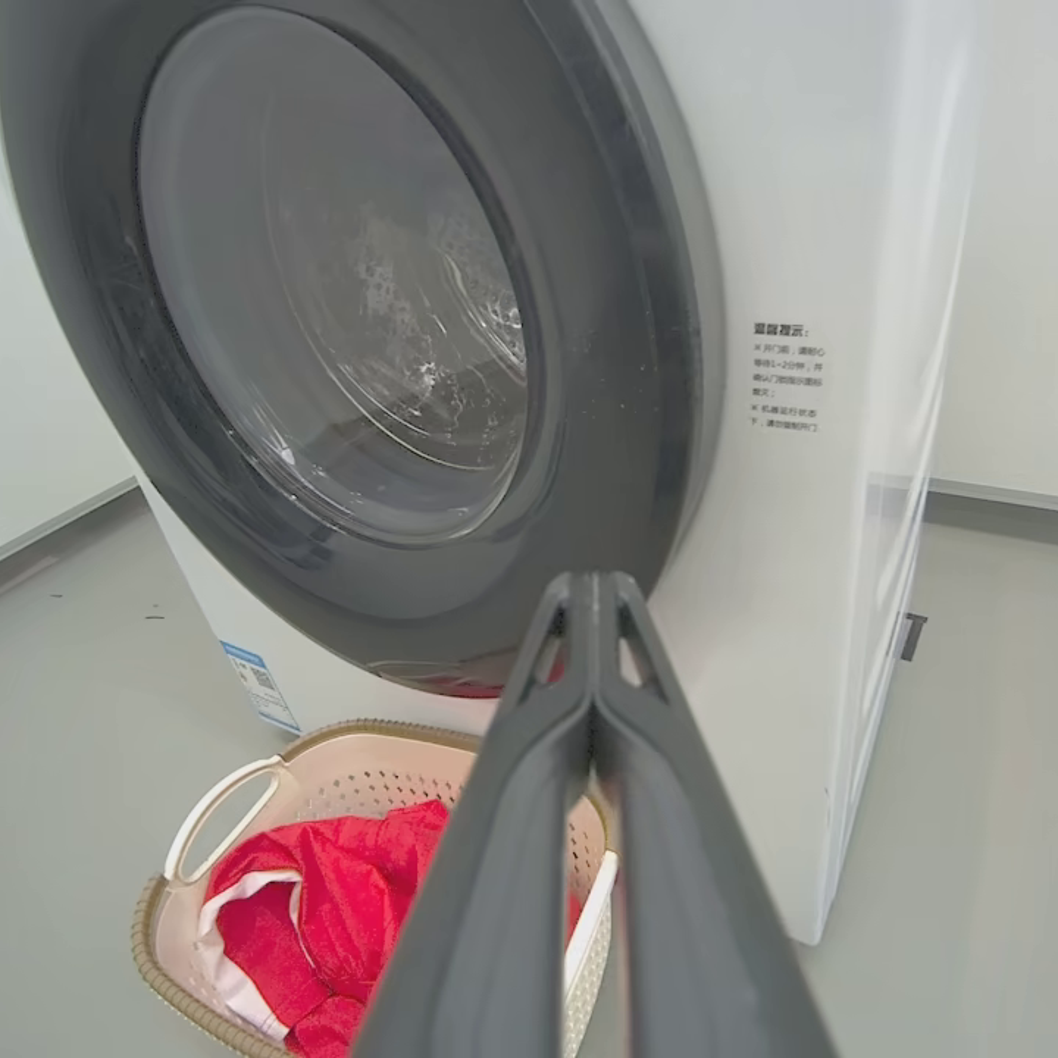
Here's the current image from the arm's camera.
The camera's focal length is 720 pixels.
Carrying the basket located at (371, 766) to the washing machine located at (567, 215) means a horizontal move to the right in the frame.
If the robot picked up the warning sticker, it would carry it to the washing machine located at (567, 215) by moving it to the left in the frame.
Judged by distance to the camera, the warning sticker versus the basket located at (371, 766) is closer.
